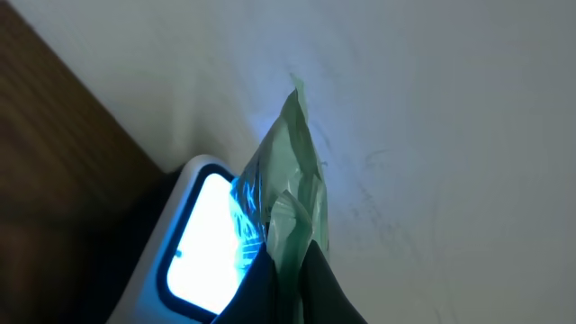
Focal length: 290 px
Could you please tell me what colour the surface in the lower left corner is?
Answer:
The surface in the lower left corner is dark brown.
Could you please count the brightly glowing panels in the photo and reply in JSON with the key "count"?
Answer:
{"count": 1}
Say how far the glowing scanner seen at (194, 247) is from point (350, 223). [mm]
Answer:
134
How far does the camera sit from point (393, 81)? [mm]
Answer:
174
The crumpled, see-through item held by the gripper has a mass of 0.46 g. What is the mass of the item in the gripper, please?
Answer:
0.46 g
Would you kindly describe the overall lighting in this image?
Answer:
Dim, with one bright area
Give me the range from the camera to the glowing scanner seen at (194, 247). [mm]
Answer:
157
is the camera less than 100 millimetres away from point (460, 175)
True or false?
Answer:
false
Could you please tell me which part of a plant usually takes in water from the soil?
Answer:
A plant usually takes in water from the soil through its roots.
